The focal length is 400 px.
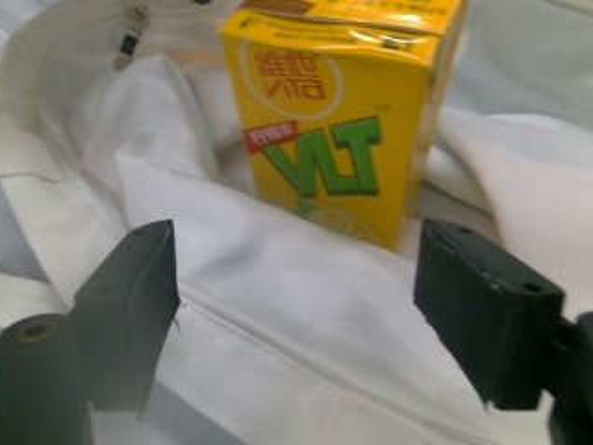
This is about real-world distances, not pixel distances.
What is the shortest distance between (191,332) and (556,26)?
19.0 centimetres

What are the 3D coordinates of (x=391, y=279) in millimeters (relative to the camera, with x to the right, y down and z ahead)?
(31, 19, 136)

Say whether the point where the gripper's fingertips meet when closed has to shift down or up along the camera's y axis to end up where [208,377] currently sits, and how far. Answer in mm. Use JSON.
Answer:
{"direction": "down", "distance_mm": 37}

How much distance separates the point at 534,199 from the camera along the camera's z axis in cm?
15.4

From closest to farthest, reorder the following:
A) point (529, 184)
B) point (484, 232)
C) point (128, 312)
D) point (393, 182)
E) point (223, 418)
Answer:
point (128, 312)
point (223, 418)
point (393, 182)
point (529, 184)
point (484, 232)

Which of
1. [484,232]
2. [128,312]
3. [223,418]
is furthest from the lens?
[484,232]

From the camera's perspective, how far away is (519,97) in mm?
199

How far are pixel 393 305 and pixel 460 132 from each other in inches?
3.67

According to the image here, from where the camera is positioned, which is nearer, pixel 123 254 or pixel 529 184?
pixel 123 254

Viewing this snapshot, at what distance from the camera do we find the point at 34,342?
0.058 meters

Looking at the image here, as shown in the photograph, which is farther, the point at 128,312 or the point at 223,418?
the point at 223,418

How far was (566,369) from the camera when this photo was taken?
0.065m

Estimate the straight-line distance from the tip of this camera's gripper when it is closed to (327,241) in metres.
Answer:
0.027

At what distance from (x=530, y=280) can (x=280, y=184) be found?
10.9 centimetres

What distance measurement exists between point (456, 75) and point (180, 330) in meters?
0.188

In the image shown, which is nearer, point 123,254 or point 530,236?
point 123,254

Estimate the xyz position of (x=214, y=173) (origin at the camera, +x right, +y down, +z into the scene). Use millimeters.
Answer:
(-36, -21, 171)

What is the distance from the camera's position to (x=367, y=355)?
0.123m

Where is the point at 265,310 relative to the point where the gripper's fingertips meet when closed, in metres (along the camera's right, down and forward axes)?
(-0.008, 0.018, 0.009)

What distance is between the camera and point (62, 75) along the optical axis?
19.5 centimetres

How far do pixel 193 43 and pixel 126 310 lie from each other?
196 mm

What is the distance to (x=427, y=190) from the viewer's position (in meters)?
0.209

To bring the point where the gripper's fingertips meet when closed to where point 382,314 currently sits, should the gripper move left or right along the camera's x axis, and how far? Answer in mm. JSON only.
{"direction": "right", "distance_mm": 28}

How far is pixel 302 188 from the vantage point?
163 mm

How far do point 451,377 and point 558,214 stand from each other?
0.073 metres

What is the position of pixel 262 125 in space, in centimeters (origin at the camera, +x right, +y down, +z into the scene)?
(-1.3, -3.5, 14.4)

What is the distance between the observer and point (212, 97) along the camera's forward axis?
0.207 meters
